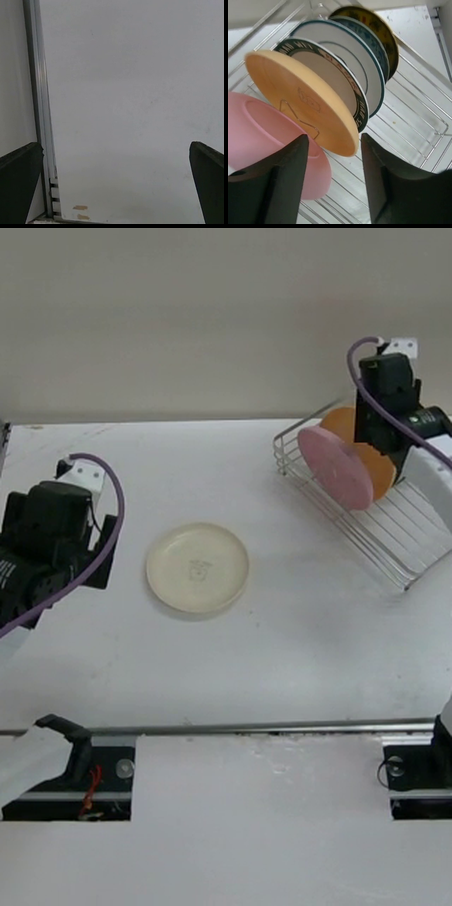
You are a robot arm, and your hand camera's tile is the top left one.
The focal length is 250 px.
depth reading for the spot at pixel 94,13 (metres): 0.430
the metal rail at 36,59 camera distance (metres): 0.526
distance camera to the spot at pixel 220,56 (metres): 0.351
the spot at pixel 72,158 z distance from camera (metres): 0.465
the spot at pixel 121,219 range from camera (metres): 0.429
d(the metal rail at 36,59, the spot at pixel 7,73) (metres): 0.064
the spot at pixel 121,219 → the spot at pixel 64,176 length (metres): 0.134
